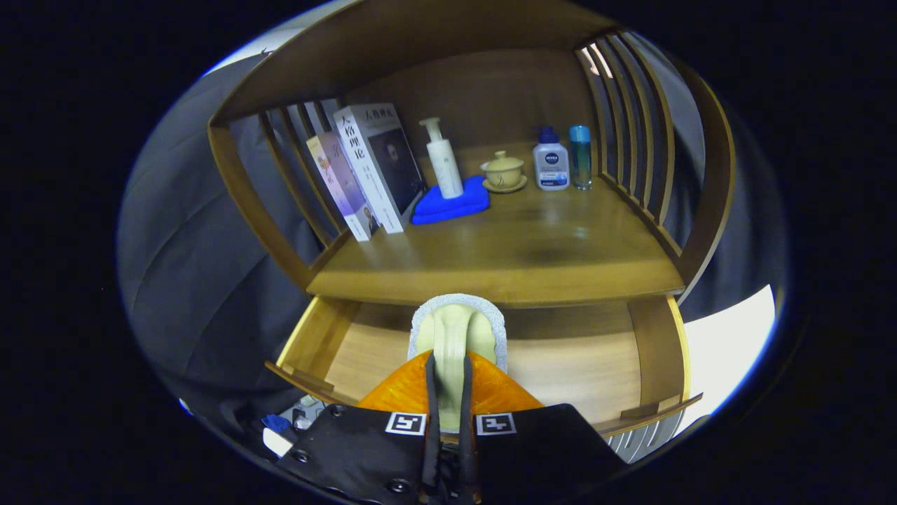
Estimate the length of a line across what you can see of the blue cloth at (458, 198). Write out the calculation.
True span ≈ 13.5 cm
Edges: (414, 209), (487, 191)
Span in pixels = √((487 − 414)² + (209 − 191)²) = 75 px
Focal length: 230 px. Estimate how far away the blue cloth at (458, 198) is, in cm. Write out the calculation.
Distance from the camera = focal length × true span / span in pixels = 230 × 13.5 / 75 = 41.4 cm
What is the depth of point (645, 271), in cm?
19.7
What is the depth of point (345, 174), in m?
0.334
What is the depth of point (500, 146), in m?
0.421
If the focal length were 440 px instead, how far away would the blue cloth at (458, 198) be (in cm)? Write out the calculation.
Distance from the camera = focal length × true span / span in pixels = 440 × 13.5 / 75 = 79.2 cm
